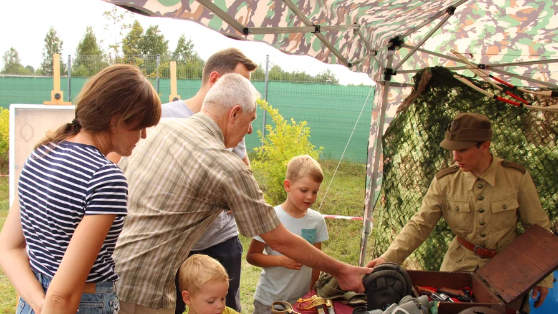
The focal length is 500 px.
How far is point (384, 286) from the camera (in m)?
2.562
